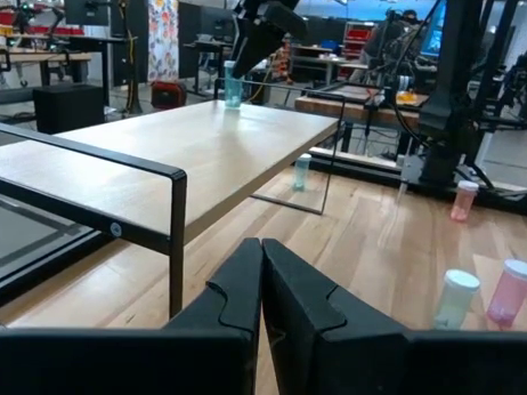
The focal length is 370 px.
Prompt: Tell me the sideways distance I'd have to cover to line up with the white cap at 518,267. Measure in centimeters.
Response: right: 25.1 centimeters

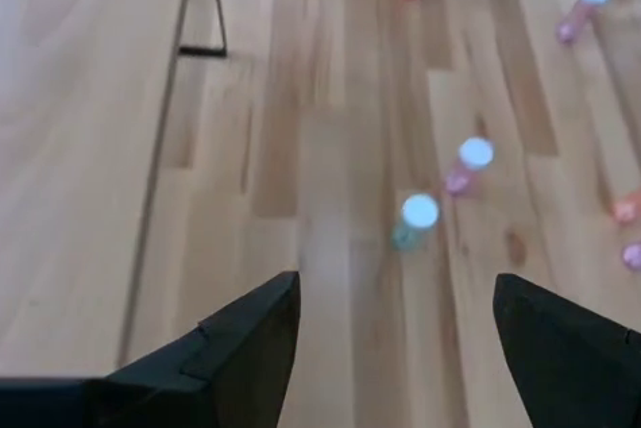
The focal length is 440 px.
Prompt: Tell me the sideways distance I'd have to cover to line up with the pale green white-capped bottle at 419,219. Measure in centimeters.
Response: right: 2.7 centimeters

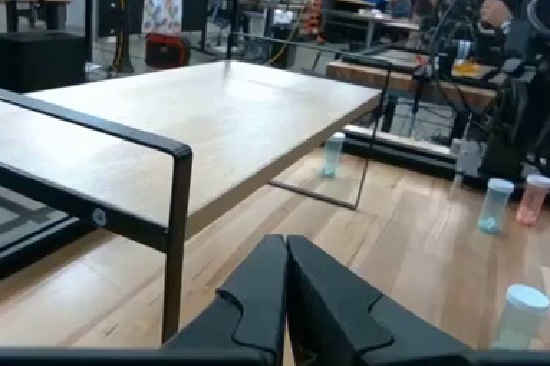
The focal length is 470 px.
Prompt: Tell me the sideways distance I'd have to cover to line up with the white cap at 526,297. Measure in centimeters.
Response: right: 17.7 centimeters

